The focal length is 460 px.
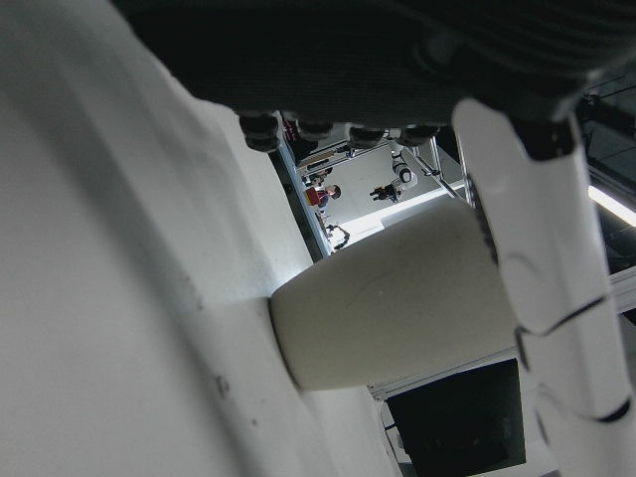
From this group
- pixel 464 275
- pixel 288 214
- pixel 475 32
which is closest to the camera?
pixel 475 32

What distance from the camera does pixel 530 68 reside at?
6.4 centimetres

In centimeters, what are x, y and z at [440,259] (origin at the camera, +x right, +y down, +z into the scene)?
(5.2, 1.0, 19.7)

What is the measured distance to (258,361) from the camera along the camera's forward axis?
170 millimetres

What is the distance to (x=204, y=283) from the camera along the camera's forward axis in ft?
0.467

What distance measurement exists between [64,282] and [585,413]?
0.097 meters

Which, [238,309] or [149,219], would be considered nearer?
[149,219]

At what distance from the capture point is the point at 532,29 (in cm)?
6.0

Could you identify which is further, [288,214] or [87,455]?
[288,214]

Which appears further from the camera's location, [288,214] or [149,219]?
[288,214]

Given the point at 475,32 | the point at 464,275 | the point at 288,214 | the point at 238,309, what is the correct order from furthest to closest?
the point at 288,214, the point at 464,275, the point at 238,309, the point at 475,32

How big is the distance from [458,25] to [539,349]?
0.061 m

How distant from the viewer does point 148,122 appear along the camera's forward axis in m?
0.147

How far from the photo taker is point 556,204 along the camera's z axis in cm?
7.3

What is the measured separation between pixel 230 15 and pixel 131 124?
0.065 metres

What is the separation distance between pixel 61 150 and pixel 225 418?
0.247 feet

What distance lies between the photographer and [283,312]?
0.217 m

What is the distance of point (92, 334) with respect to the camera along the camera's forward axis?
7.6 cm

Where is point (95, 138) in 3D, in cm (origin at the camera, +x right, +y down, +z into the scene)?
(-5.1, -2.2, 10.5)

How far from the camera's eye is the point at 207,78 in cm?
8.8

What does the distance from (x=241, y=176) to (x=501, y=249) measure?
0.762 feet

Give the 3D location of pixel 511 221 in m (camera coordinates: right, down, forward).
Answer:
(0.033, -0.003, 0.078)
